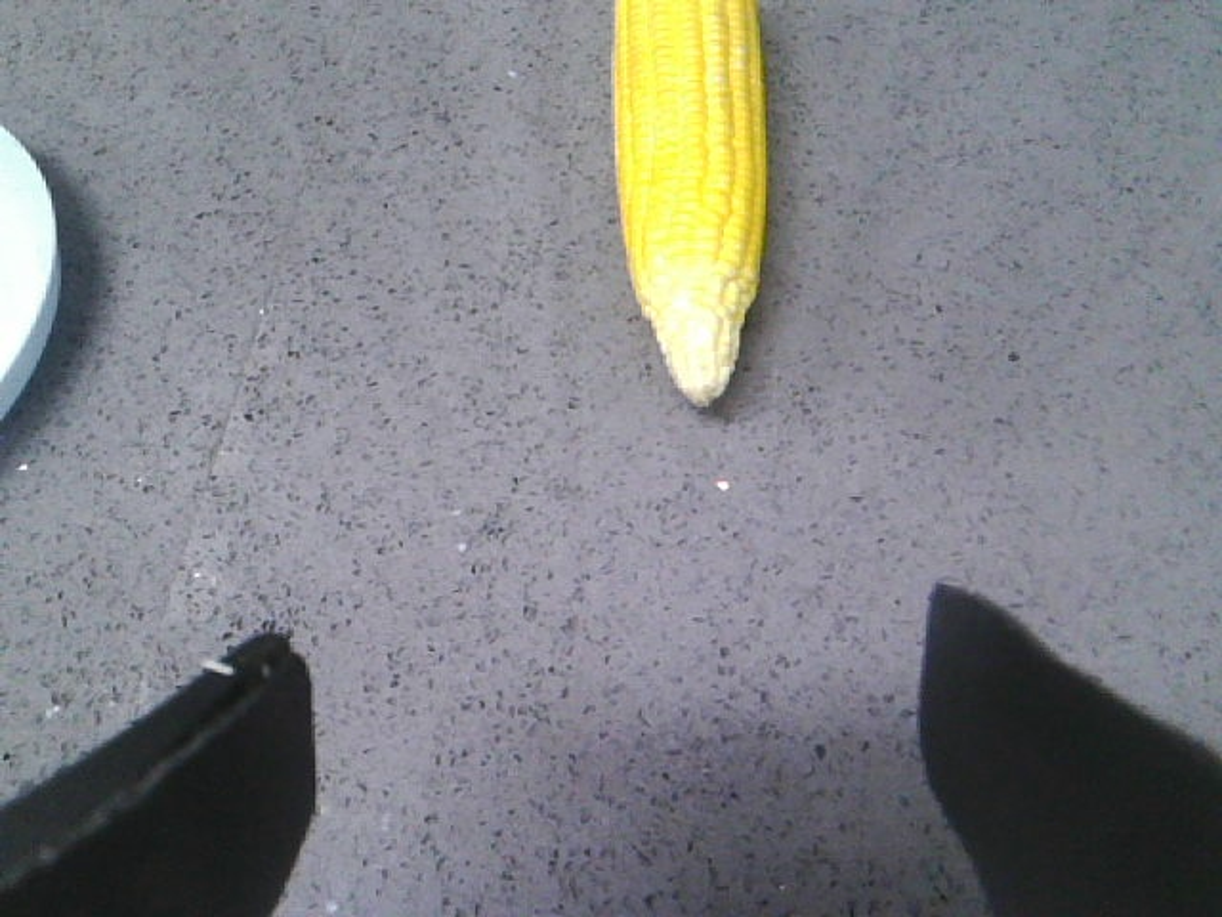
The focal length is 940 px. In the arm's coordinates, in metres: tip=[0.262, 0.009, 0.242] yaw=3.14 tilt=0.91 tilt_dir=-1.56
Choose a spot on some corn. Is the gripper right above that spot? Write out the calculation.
Corn: at (690, 58)
Spot straight below the gripper: (638, 852)
Gap right in the image ≈ 0.024 m
Gap up in the image ≈ 0.219 m
Image right, in the arm's axes = (cos(yaw), sin(yaw)) = (cos(3.14), sin(3.14)) = (-1.000, 0.002)
Image up, in the arm's axes = (-sin(yaw), cos(yaw)) = (-0.002, -1.000)
Move = gap right × image right + gap up × image up = 0.024 × (-1.000, 0.002) + 0.219 × (-0.002, -1.000) = (-0.024, -0.219) m
New position = tip + move = (0.262, 0.009) + (-0.024, -0.219) = (0.238, -0.210) m
Length of the move = √((-0.024)² + (-0.219)²) = 0.220 m
Lined up (within 0.02 m)? 0.220 ≥ 0.02, so no
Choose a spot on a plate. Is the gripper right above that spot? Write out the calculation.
Plate: at (27, 218)
Spot straight below the gripper: (638, 852)
Gap right in the image ≈ -0.188 m
Gap up in the image ≈ 0.186 m
Image right, in the arm's axes = (cos(yaw), sin(yaw)) = (cos(3.14), sin(3.14)) = (-1.000, 0.002)
Image up, in the arm's axes = (-sin(yaw), cos(yaw)) = (-0.002, -1.000)
Move = gap right × image right + gap up × image up = -0.188 × (-1.000, 0.002) + 0.186 × (-0.002, -1.000) = (0.188, -0.186) m
New position = tip + move = (0.262, 0.009) + (0.188, -0.186) = (0.450, -0.177) m
Length of the move = √(0.188² + (-0.186)²) = 0.264 m
Lined up (within 0.02 m)? 0.264 ≥ 0.02, so no
